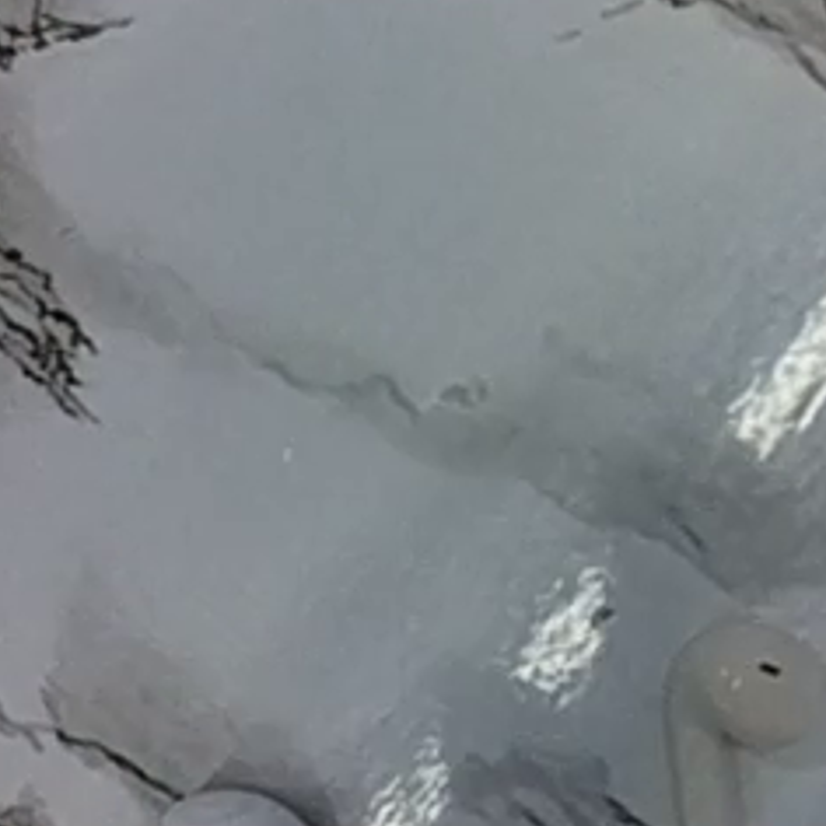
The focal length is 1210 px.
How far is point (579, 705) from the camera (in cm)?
15.0
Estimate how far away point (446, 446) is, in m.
0.155
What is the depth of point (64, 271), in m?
0.164
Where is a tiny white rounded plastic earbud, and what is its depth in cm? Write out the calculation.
Pixel: (750, 687)
Edges: (676, 787), (796, 637)
Size in pixels = sqrt((796 - 676)**2 + (787 - 637)**2) = 192 px
Real size ~ 2.5 cm
Depth = focal length * real size / size in pixels = 1210 * 2.5 / 192 = 15.8 cm
